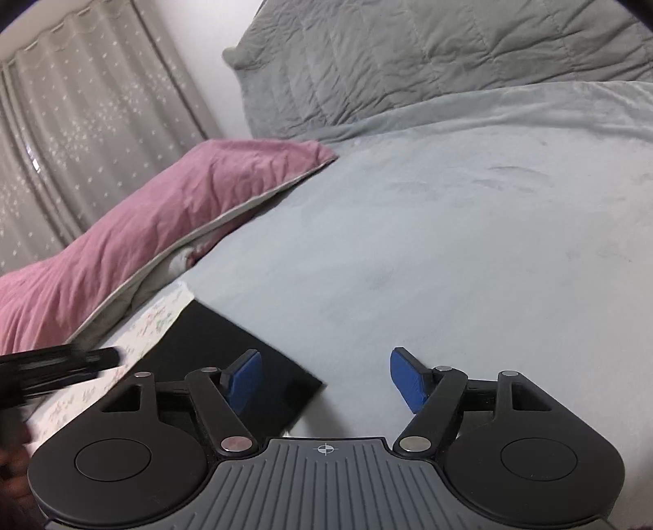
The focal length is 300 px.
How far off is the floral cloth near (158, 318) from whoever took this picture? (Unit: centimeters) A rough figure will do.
37
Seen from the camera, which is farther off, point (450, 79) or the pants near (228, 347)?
point (450, 79)
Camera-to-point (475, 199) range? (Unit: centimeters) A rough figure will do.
25
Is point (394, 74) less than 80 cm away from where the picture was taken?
yes
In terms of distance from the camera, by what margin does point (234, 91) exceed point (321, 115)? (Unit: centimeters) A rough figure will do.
65
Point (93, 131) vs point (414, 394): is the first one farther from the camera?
yes
